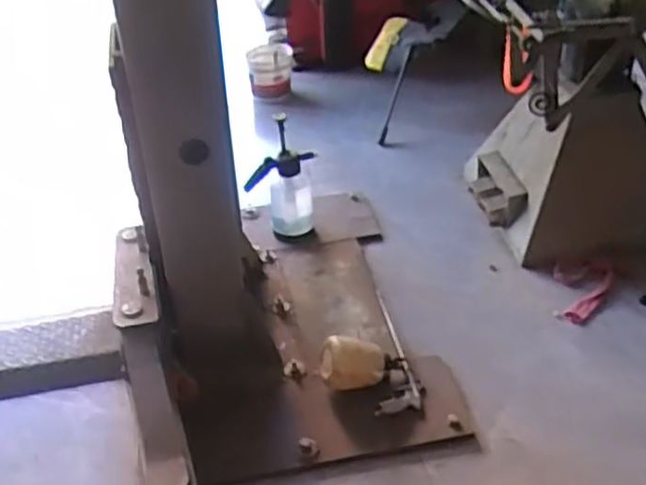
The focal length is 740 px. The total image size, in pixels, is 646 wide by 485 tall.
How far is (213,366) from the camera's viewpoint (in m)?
1.754

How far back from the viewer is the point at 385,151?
2405 mm

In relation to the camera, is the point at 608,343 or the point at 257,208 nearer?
the point at 608,343

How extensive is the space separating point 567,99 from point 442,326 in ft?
2.174

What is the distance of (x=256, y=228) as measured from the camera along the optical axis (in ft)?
6.947

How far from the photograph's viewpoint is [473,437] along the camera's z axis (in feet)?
5.114

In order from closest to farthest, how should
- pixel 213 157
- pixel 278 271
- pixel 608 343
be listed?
pixel 213 157 < pixel 608 343 < pixel 278 271

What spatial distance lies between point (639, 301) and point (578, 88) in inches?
22.13

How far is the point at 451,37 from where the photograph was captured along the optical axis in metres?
2.674

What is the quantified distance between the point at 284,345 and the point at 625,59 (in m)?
1.129

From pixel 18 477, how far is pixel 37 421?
0.425 feet

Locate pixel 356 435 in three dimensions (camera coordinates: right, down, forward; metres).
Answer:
(0.068, 0.400, 1.548)

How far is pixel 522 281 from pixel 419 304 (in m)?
0.290

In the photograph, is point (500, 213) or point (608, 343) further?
point (500, 213)

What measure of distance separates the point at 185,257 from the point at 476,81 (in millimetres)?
1332

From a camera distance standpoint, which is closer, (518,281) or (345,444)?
(345,444)

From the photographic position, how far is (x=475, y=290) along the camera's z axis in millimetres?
1905

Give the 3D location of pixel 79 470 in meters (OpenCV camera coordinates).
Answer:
(-0.508, 0.475, 1.523)

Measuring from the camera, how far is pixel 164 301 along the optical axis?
1.706 meters

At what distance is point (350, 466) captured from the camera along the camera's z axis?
1506mm

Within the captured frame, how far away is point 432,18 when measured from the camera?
107.77 inches

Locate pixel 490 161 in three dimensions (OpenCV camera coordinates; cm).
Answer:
(48.4, -23.4, 215.5)

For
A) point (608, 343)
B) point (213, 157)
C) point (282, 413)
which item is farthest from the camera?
point (608, 343)
